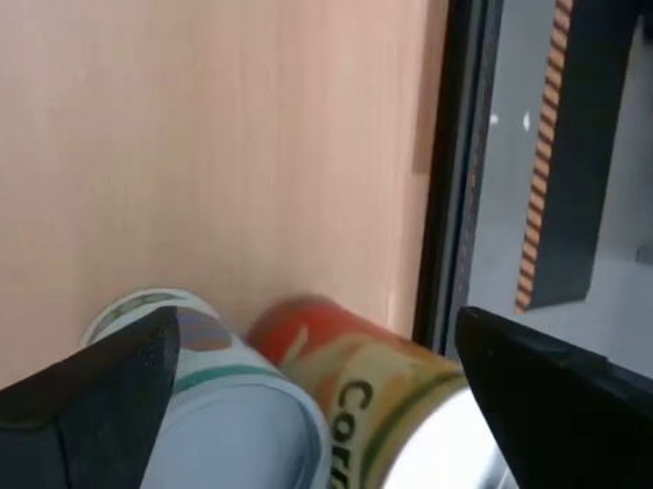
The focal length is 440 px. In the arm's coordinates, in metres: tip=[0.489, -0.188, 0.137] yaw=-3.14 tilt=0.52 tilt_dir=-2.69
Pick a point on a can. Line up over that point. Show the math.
Can: at (412, 435)
Where the gripper would land: (214, 265)
Gap right in the image ≈ 0.023 m
Gap up in the image ≈ -0.033 m
Image right, in the arm's axes = (cos(yaw), sin(yaw)) = (cos(-3.14), sin(-3.14)) = (-1.000, -0.002)
Image up, in the arm's axes = (-sin(yaw), cos(yaw)) = (0.002, -1.000)
Move = gap right × image right + gap up × image up = 0.023 × (-1.000, -0.002) + (-0.033) × (0.002, -1.000) = (-0.023, 0.033) m
Target = tip + move = (0.489, -0.188) + (-0.023, 0.033) = (0.466, -0.155) m
Distance to move = √((-0.023)² + 0.033²) = 0.040 m
Already lined up (within 0.02 m)? 0.040 ≥ 0.02, so no
